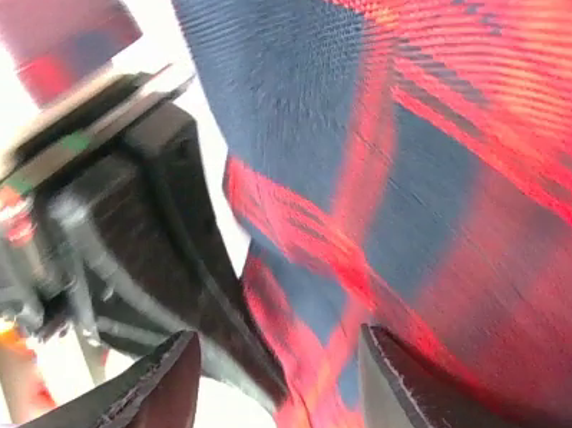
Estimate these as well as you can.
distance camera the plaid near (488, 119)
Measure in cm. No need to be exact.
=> 8 cm from the camera.
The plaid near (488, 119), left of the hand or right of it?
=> Right, I think.
